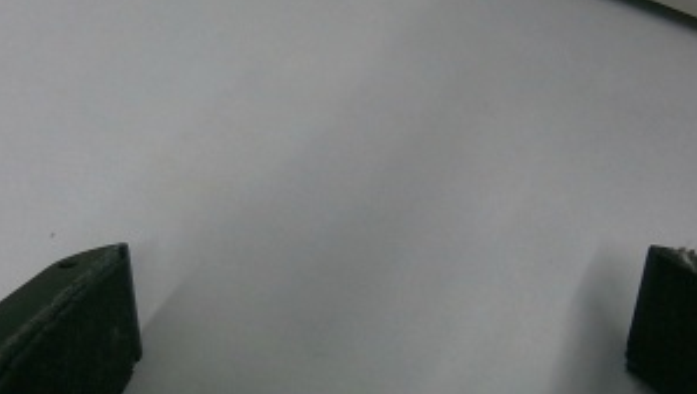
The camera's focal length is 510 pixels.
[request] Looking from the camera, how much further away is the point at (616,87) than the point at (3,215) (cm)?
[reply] 2.2 cm
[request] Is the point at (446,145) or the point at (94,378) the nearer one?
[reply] the point at (94,378)
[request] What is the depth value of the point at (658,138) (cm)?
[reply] 12.6 cm
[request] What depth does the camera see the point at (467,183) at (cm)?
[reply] 11.9 cm
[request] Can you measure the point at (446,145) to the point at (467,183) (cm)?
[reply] 1.1 cm
